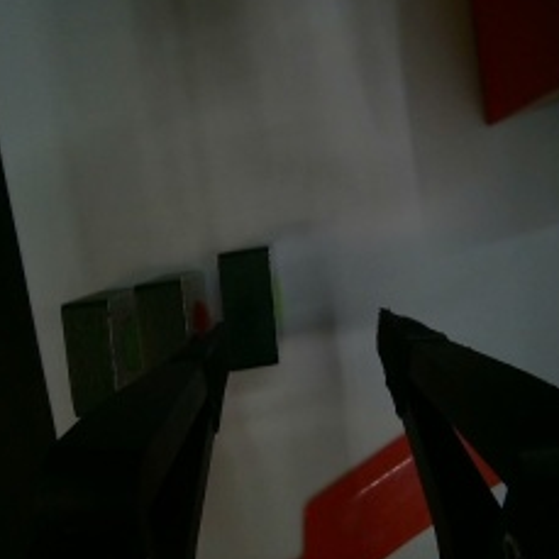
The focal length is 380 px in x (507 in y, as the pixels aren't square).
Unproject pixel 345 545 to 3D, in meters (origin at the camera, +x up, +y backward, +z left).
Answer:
(-0.106, -0.199, -0.035)

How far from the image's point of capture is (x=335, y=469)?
0.647ft

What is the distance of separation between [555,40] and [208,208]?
152mm

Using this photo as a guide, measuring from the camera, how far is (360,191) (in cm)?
18.8

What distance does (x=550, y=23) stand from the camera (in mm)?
140

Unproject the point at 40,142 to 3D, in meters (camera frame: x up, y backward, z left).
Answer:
(0.051, -0.190, 0.118)

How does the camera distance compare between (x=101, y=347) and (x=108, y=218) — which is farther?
(x=108, y=218)

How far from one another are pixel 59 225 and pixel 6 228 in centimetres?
2.7

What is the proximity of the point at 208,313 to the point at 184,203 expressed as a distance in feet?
0.140

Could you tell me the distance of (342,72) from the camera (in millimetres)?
185

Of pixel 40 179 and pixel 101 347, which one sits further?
pixel 40 179

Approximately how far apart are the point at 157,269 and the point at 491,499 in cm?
15.8

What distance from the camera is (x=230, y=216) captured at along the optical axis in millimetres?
190

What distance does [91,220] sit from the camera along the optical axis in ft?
0.630

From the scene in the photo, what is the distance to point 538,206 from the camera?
18.7 cm

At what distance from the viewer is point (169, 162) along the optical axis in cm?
18.9

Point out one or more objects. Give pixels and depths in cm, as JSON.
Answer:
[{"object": "flat red knife", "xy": [355, 530], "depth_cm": 19.9}, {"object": "sushi roll", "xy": [245, 308], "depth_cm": 16.2}, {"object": "white board", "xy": [340, 174], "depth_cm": 18.8}]
